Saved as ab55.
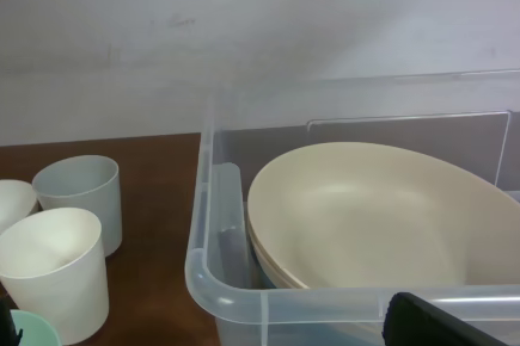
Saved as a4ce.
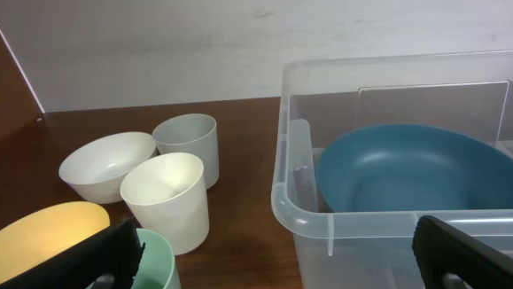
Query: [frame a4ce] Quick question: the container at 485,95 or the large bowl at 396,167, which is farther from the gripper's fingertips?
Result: the container
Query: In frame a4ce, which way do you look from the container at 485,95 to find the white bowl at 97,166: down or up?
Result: down
